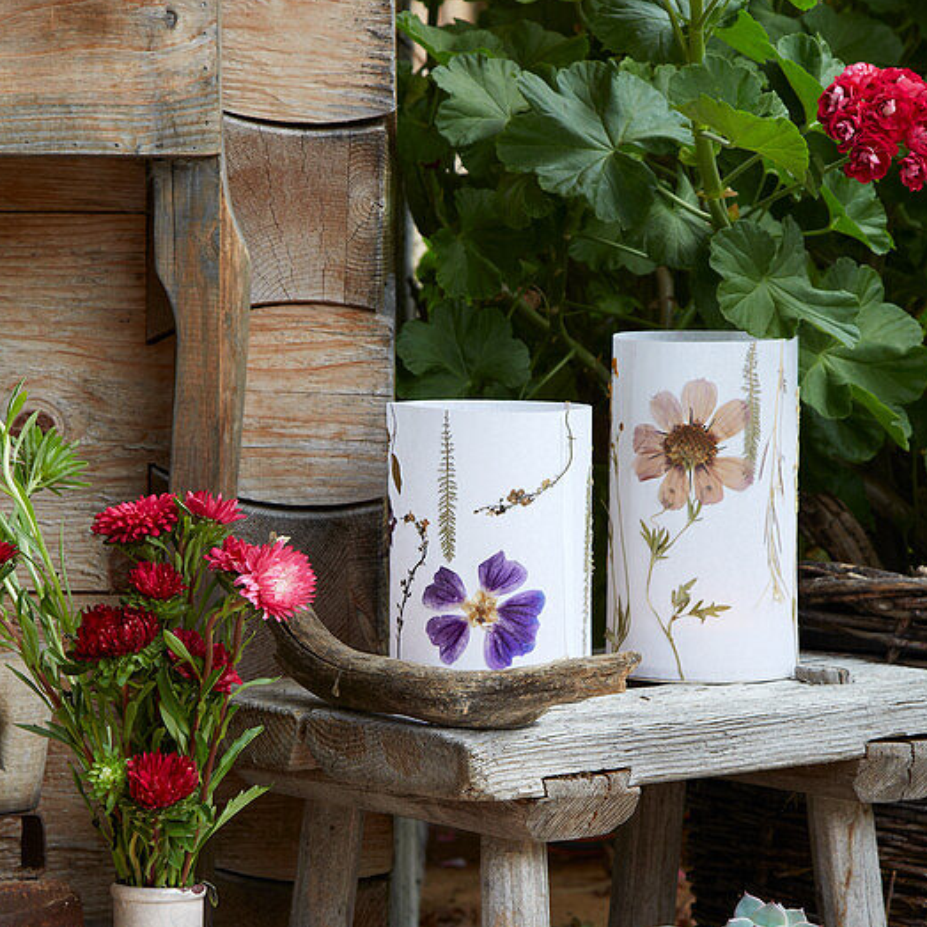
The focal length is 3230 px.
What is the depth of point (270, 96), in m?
1.993
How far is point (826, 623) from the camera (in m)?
2.014
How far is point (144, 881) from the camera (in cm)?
174.5
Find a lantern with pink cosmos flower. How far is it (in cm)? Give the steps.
Position in the image: (706, 504)
Edges: (701, 335), (709, 683)
Size in the image = √((709 − 701)² + (683 − 335)²) = 348 px
Actual size ≈ 20.1 cm
Distance = focal length × actual size ÷ size in the image = 3230 × 20.1 ÷ 348 = 186.6 cm
